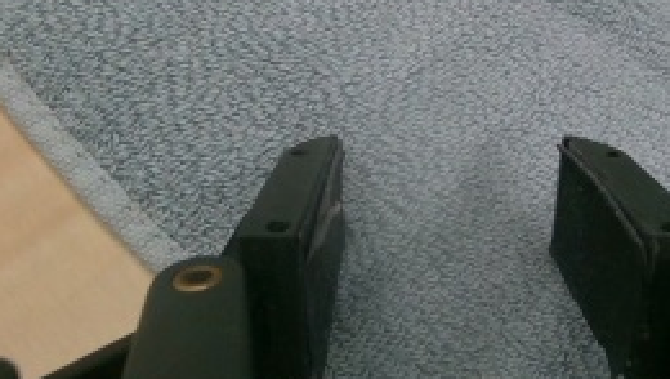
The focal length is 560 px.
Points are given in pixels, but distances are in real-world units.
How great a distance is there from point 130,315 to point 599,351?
0.278 feet

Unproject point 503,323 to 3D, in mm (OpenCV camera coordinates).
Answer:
(32, 25, 105)

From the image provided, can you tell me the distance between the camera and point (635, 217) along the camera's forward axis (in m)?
0.07

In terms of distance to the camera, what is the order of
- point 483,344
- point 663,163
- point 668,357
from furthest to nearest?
point 663,163
point 483,344
point 668,357

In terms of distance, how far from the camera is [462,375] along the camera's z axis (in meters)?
0.10

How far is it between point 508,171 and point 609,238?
5.3 cm

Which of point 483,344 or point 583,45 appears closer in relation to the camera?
point 483,344

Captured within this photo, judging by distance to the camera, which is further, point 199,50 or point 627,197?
point 199,50

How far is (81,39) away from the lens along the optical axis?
0.14 metres

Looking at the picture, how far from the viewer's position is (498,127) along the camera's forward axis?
0.458 feet

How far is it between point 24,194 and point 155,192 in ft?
0.11

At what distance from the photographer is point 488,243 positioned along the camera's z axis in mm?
117

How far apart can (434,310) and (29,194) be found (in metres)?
0.09

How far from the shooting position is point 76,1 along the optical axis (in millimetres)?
142

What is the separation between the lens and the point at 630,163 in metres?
0.09

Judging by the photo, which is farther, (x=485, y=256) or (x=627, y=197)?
(x=485, y=256)

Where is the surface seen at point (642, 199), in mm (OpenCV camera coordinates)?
(44, 2, 76)

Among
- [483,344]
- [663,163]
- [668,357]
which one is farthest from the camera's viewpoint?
[663,163]

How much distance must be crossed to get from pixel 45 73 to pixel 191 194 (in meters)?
0.04

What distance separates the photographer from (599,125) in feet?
0.48

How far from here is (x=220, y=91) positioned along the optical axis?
132 mm

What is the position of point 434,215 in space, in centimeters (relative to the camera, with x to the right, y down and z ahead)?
(2.2, 0.5, 12.0)

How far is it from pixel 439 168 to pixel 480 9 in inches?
2.50
